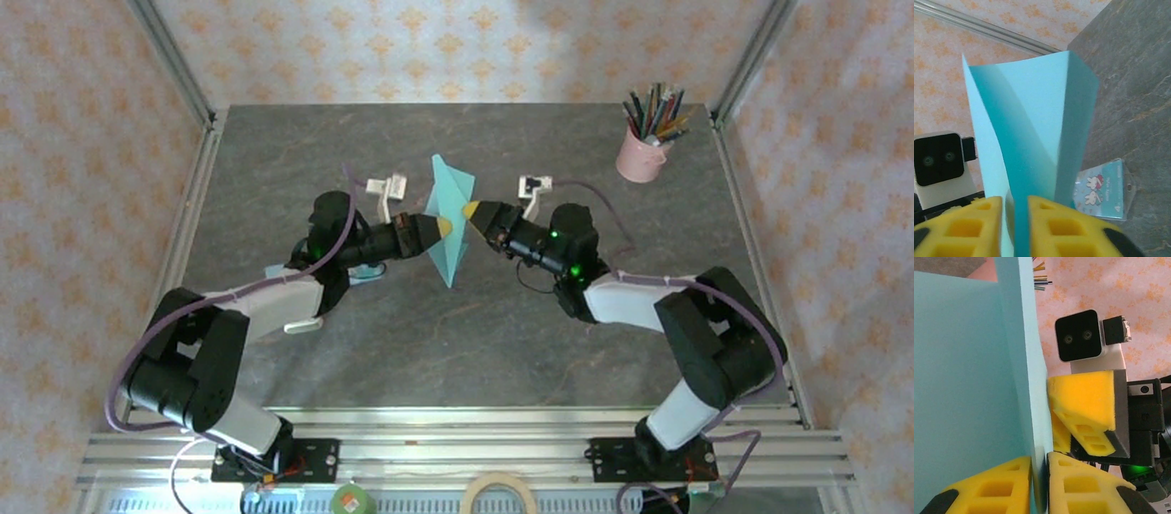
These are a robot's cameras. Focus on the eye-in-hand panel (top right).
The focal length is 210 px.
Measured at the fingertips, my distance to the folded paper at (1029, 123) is 43mm.
